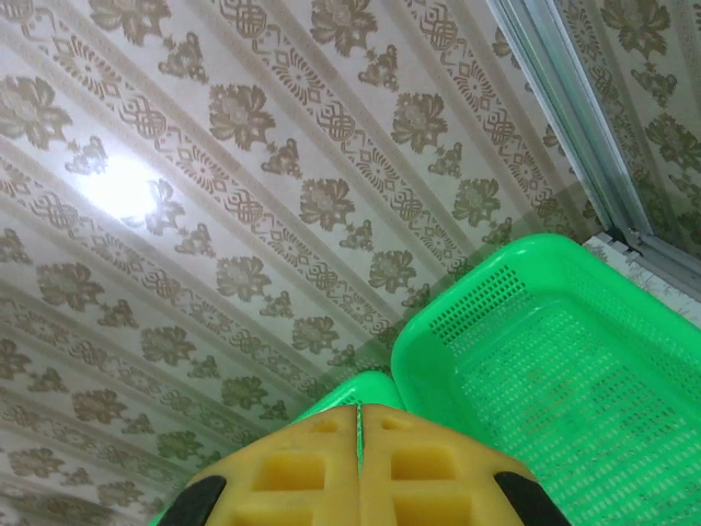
[INFO] pixel 313,124 depth estimate: 459 mm
[INFO] farthest of pixel 449,202 and pixel 269,100: pixel 449,202
[INFO] depth reading for pixel 477,125: 499 mm
[INFO] pixel 253,82 camera distance: 427 mm
[INFO] pixel 398,168 depth estimate: 505 mm
[INFO] distance camera to pixel 365,295: 585 mm
[INFO] pixel 253,82 → pixel 269,100 length: 23 mm
